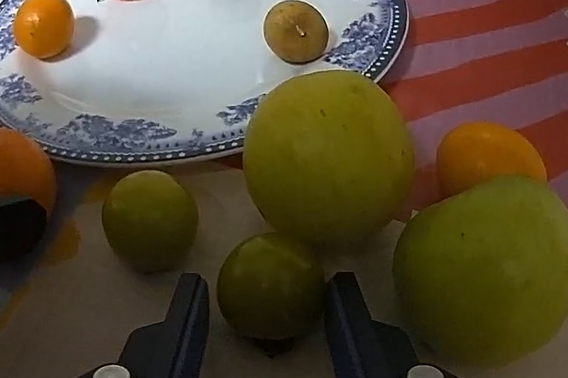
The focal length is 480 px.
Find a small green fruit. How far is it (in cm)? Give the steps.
Pixel: (270, 286)
Edges: (226, 256), (315, 322)
Apparent span = √((315 − 226)² + (322 − 256)²) = 111 px
Actual span ≈ 2.8 cm
Distance from the camera = focal length × actual span ÷ apparent span = 480 × 2.8 ÷ 111 = 12.1 cm
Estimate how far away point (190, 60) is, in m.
0.205
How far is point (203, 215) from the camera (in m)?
0.152
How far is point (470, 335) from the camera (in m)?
0.097
